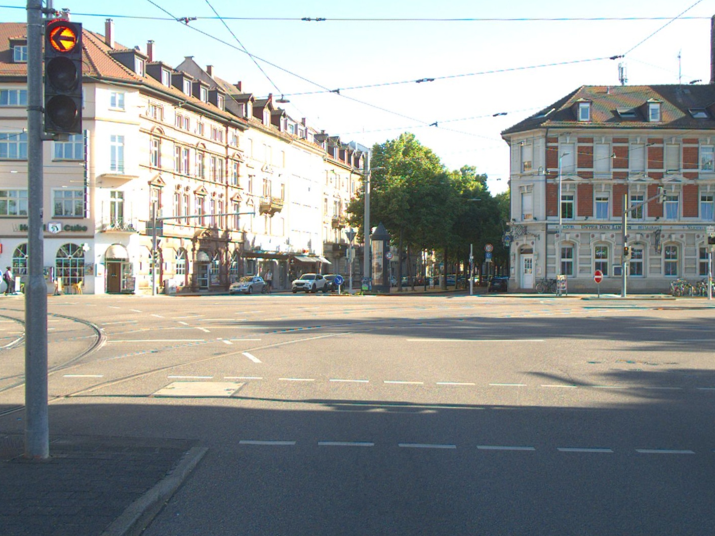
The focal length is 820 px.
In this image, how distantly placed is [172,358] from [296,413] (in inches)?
201

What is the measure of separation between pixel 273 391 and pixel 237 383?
2.35 ft

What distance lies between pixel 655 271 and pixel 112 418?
181 feet

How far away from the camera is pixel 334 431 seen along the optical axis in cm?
751

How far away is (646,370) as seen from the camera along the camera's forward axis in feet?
40.4

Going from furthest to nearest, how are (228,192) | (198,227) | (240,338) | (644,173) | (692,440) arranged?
1. (228,192)
2. (198,227)
3. (644,173)
4. (240,338)
5. (692,440)

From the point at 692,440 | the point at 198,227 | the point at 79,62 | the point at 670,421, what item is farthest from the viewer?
the point at 198,227

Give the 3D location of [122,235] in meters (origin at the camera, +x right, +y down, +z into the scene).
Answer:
(-16.65, -2.21, 58.44)

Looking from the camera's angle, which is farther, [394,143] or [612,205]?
[394,143]

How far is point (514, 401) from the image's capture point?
9317 mm

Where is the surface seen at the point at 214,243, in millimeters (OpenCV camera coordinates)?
(-12420, -2032, 71240)

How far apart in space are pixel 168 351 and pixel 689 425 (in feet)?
29.2

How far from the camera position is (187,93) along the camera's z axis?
228 ft

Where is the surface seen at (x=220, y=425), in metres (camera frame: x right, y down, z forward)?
(-1.27, 1.40, 7.63)

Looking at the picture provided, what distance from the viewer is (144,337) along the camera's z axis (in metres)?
16.8

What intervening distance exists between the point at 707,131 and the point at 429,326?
149ft

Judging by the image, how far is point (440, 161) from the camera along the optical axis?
70181mm

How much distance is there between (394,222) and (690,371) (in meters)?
58.4

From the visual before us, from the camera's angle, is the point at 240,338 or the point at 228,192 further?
the point at 228,192

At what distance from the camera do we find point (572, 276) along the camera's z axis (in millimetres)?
57531

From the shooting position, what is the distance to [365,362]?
42.1 feet

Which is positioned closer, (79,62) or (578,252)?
(79,62)

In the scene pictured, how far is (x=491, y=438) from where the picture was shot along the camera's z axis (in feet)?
24.0
